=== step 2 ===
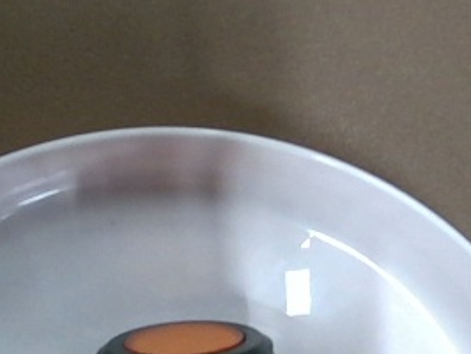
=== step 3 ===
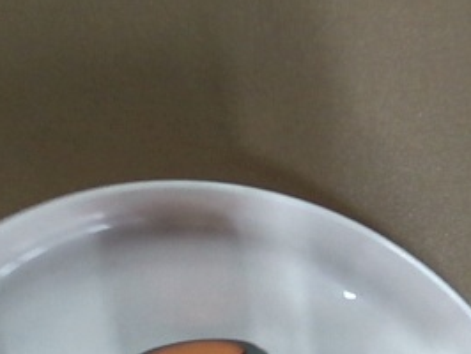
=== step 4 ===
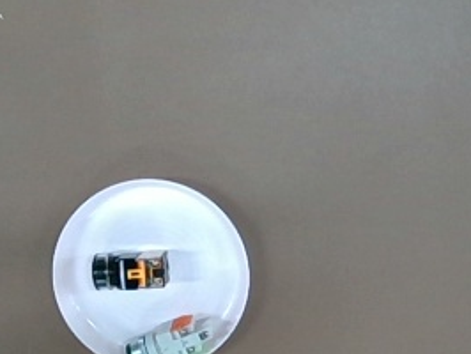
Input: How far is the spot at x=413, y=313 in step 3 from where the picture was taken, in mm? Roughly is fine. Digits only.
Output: 163
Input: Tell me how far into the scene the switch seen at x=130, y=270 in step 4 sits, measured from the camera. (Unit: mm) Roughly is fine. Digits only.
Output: 618
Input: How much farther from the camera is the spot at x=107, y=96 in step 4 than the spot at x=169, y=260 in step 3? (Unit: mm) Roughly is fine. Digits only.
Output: 474
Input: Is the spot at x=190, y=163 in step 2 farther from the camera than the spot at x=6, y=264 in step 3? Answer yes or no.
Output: No.
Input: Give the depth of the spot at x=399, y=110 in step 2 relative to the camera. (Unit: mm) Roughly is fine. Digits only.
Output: 153
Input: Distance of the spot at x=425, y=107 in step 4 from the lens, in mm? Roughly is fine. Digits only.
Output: 627
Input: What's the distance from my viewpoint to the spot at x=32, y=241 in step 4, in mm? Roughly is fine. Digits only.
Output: 655
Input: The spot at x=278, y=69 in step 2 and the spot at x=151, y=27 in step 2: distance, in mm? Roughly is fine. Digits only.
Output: 29
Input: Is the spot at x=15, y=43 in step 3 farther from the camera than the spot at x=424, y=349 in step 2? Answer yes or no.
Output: Yes.
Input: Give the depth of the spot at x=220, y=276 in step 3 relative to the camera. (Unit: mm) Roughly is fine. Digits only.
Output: 166
